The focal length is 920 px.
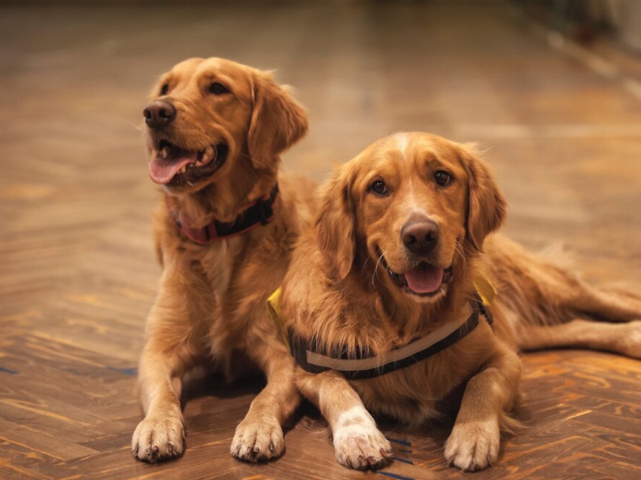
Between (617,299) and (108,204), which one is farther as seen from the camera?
(108,204)

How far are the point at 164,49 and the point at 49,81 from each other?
2502 millimetres

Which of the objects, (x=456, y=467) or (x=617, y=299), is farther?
(x=617, y=299)

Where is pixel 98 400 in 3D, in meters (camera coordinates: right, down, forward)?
(-0.75, 0.54, 3.13)

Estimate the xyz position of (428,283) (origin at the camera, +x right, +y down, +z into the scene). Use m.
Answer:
(0.31, 0.12, 2.61)

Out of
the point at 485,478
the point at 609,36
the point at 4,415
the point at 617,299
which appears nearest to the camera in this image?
the point at 485,478

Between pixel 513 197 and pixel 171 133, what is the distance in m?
2.96

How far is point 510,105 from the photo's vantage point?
8317mm

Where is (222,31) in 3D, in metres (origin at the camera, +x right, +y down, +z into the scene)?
(-1.49, -3.17, 14.01)

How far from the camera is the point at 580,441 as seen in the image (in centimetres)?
266

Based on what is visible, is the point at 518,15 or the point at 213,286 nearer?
the point at 213,286

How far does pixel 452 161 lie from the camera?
2.72 meters

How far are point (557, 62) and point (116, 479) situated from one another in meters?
9.32

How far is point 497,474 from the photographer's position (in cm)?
247

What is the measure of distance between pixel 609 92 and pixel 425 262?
22.4 ft

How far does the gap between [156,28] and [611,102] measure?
8.59 meters

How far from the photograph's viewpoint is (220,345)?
3.12 metres

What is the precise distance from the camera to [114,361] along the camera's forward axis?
3.46 m

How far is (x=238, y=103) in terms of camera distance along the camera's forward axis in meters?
3.14

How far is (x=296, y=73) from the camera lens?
1031 cm

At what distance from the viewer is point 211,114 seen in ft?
10.1

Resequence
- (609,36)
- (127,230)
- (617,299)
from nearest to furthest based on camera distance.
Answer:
(617,299), (127,230), (609,36)

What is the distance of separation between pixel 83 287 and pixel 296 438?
1.86 metres
